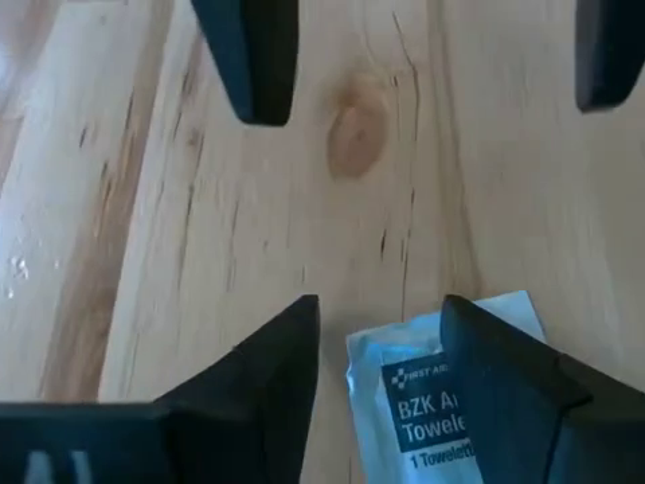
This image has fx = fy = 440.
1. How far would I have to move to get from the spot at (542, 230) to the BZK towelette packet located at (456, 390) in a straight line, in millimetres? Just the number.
44
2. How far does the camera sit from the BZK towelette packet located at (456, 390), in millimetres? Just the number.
95
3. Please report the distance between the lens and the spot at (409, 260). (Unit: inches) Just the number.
4
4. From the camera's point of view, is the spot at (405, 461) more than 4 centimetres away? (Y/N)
Y
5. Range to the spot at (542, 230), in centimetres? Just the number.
10
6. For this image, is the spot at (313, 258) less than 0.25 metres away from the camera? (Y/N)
Y
